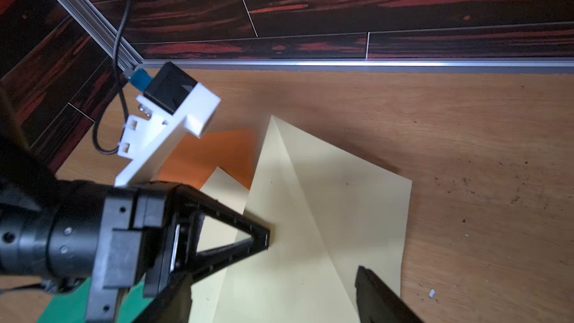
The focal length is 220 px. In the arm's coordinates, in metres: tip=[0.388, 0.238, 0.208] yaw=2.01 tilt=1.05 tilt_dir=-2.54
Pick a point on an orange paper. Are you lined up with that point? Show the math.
Orange paper: pixel (227, 149)
Where the gripper would land if lowered straight down: (303, 295)
Gap right in the image ≈ -0.135 m
Gap up in the image ≈ 0.219 m
Image right, in the arm's axes = (cos(yaw), sin(yaw)) = (cos(2.01), sin(2.01)) = (-0.425, 0.905)
Image up, in the arm's axes = (-sin(yaw), cos(yaw)) = (-0.905, -0.425)
Move = gap right × image right + gap up × image up = -0.135 × (-0.425, 0.905) + 0.219 × (-0.905, -0.425) = (-0.141, -0.215) m
Target = tip + move = (0.388, 0.238) + (-0.141, -0.215) = (0.247, 0.023) m
Distance to move = √((-0.141)² + (-0.215)²) = 0.257 m
Lined up (within 0.02 m)? 0.257 ≥ 0.02, so no
